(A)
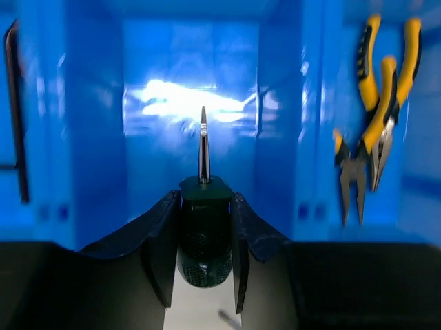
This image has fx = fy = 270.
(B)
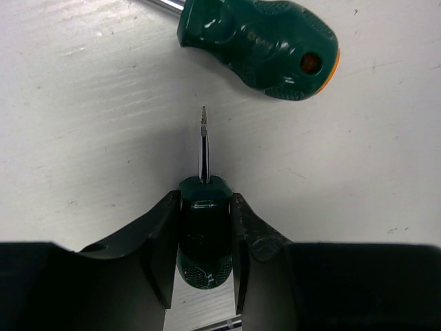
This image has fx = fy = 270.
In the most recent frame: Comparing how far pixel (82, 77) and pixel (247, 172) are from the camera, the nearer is pixel (82, 77).
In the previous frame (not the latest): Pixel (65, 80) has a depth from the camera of 15.2 centimeters.
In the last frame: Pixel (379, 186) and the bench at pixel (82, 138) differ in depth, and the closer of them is the bench at pixel (82, 138).
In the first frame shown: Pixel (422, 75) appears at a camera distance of 24.6 centimeters.
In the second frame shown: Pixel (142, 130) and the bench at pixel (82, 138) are 2.8 centimeters apart.
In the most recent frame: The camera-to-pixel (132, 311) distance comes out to 6.9 centimeters.
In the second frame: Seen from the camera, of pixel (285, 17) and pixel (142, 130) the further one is pixel (142, 130).
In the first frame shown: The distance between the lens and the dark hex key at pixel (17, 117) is 23.9 centimeters.
